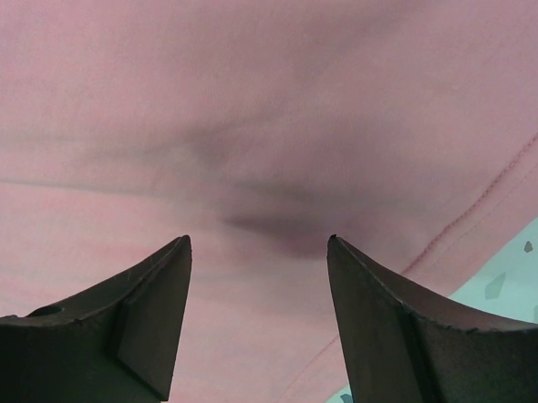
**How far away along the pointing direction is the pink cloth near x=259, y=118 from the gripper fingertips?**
36 mm

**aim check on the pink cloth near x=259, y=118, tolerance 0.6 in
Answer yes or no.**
No

